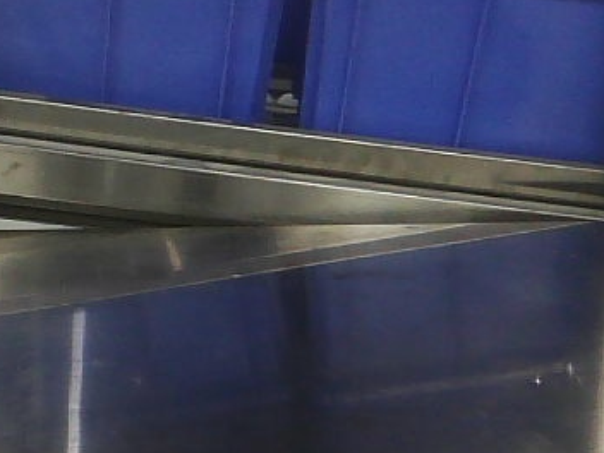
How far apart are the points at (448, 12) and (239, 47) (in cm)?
17.4
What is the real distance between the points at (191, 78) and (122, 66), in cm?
5.9
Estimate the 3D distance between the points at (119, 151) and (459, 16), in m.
0.296
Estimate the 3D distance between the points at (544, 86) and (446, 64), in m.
0.083
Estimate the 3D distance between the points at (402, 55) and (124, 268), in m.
0.288
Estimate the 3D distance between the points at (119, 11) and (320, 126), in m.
0.191
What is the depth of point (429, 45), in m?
0.693
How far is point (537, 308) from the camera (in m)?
0.769
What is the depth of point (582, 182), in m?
0.706
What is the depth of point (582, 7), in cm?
67.5
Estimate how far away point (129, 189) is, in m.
0.658
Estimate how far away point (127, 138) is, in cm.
68.2
